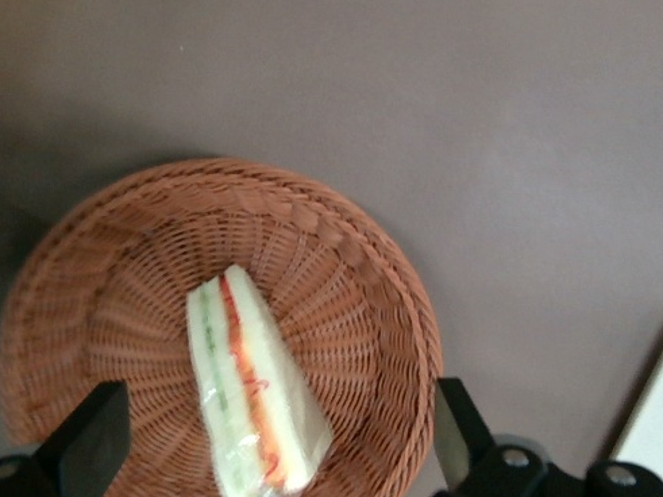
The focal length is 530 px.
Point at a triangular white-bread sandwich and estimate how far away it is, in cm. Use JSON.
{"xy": [269, 430], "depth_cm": 29.3}
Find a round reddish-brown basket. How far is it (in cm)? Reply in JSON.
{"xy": [95, 314], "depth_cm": 37.7}
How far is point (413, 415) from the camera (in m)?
0.355
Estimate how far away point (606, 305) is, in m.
0.406
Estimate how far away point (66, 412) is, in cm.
37.2
